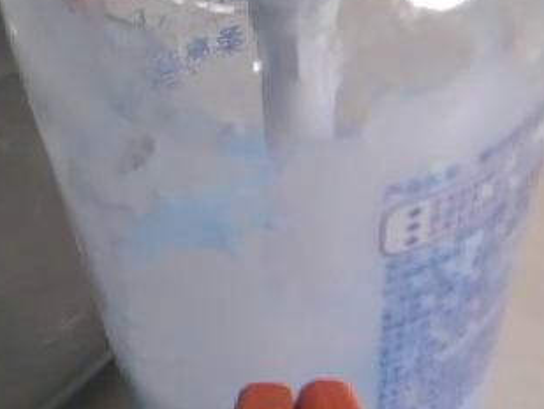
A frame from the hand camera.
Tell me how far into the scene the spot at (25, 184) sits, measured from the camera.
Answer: 33.3 cm
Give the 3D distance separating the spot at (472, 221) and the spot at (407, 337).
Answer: 2.4 cm
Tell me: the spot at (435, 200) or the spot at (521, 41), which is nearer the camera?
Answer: the spot at (435, 200)
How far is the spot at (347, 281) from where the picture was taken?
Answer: 12.7 cm
